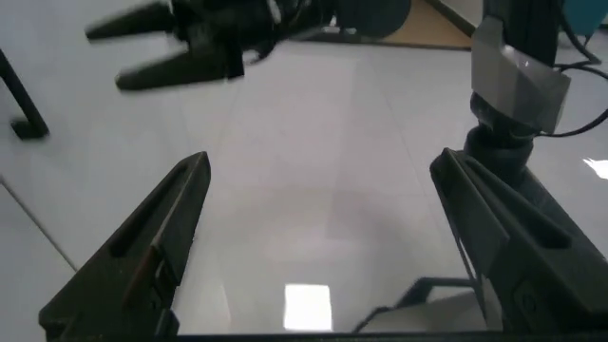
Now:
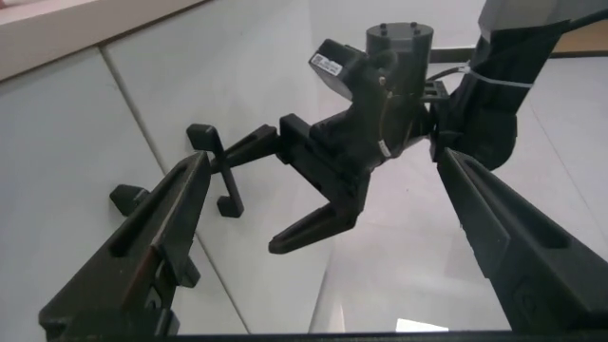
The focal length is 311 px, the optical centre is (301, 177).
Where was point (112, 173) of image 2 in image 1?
out of view
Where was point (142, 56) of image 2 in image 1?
out of view
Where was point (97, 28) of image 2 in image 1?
out of view
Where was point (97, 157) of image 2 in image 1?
out of view
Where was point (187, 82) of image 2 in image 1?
out of view
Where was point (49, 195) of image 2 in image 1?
out of view
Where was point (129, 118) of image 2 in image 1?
out of view
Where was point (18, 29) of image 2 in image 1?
out of view
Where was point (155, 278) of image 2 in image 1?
on the gripper
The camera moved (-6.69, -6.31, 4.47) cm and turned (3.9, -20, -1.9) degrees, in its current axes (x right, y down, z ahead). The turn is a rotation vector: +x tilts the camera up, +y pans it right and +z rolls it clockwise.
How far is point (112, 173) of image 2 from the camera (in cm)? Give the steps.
Same point in image 1: out of view, so can't triangulate
Estimated depth: about 19.9 cm
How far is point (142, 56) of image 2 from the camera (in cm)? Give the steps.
Same point in image 1: out of view, so can't triangulate
Estimated depth: about 21.1 cm
